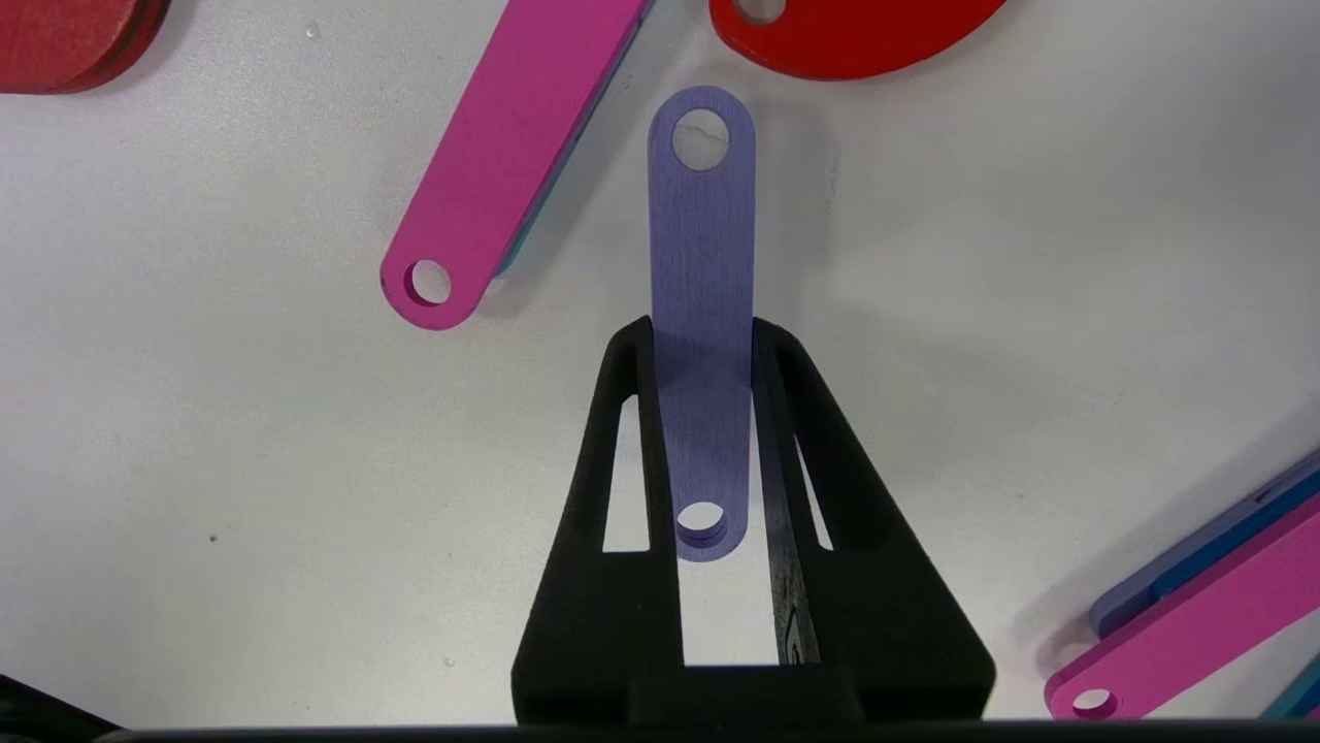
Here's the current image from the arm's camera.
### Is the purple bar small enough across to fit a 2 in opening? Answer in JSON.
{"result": true}

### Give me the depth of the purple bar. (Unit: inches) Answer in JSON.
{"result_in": 4.7}

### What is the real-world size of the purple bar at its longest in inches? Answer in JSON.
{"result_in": 3.6}

